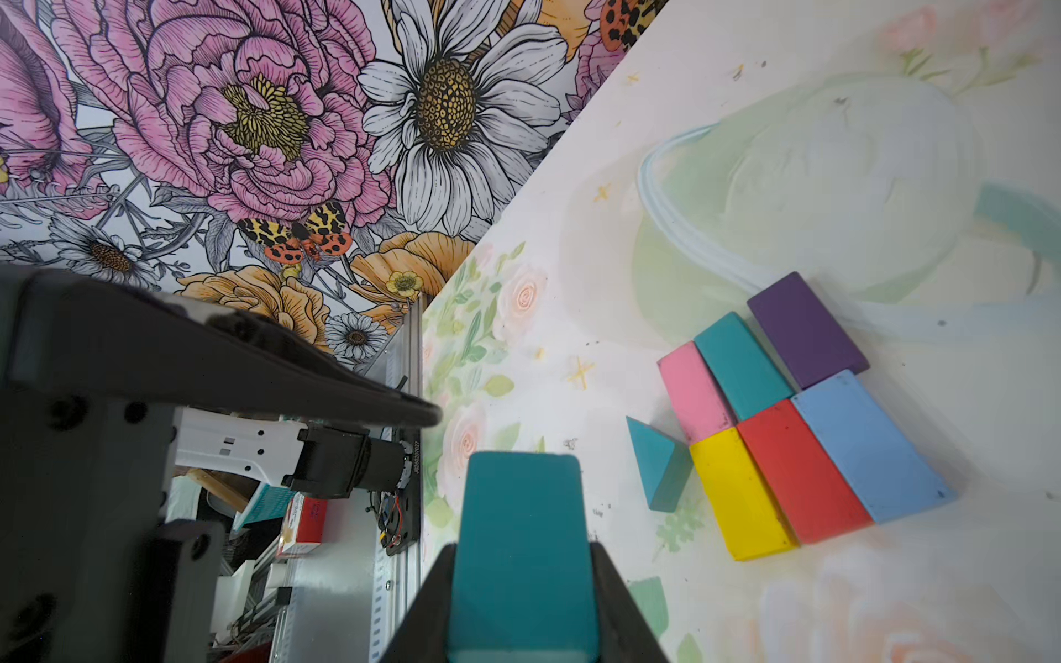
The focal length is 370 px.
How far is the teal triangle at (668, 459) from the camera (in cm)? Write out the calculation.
Actual size ≈ 3.3 cm
Edges: (638, 467), (690, 454)
Size in the image = sqrt((690 - 638)^2 + (467 - 454)^2) = 54 px
Distance from the camera = focal length * actual size / size in the image = 370 * 3.3 / 54 = 22.6 cm
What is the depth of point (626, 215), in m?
0.353
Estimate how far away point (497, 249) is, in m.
0.534
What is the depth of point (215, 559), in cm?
13.7
